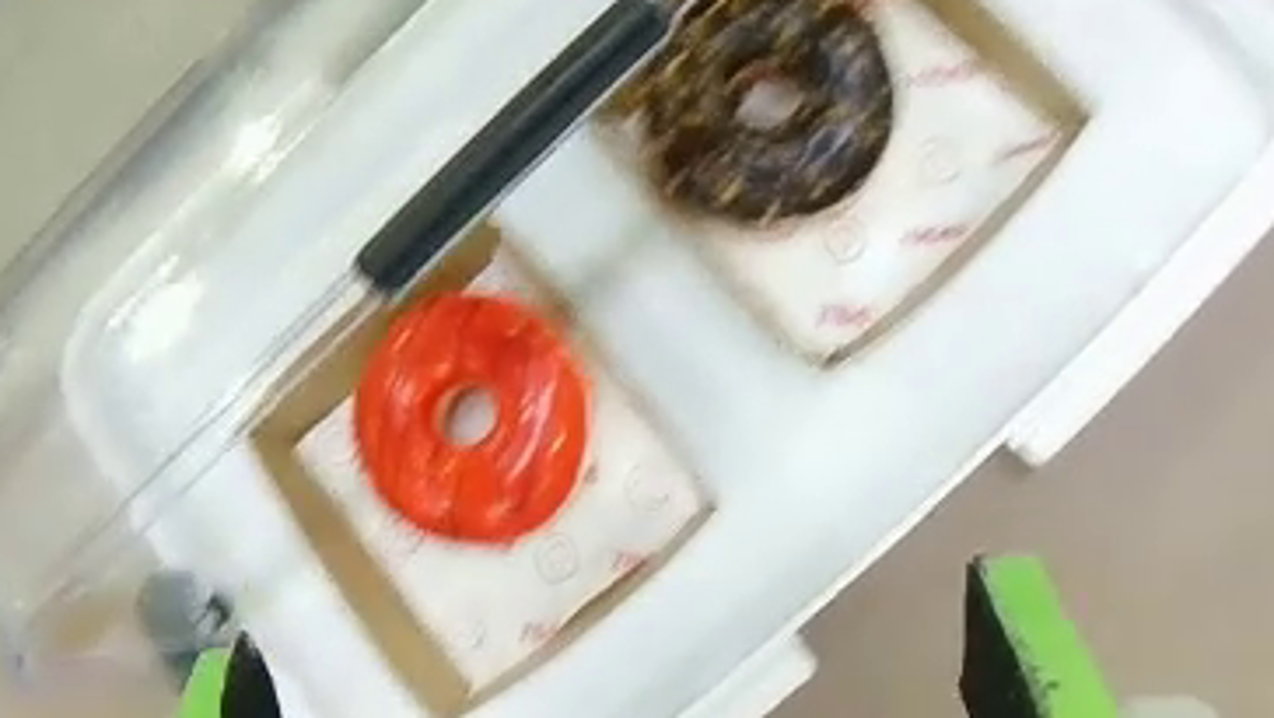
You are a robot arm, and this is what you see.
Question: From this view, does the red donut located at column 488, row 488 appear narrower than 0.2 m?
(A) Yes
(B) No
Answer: (A)

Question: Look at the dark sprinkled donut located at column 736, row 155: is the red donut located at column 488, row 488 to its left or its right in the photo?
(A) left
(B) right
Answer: (A)

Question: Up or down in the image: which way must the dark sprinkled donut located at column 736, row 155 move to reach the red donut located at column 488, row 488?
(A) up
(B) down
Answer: (B)

